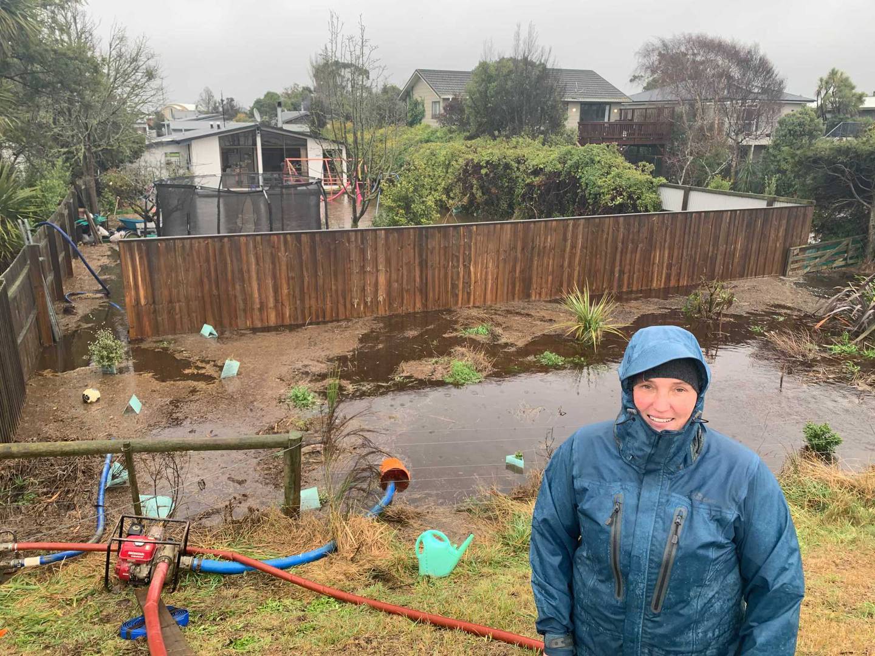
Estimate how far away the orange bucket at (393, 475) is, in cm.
526.2
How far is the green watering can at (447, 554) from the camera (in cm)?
376.8
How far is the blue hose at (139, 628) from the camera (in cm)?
299.2
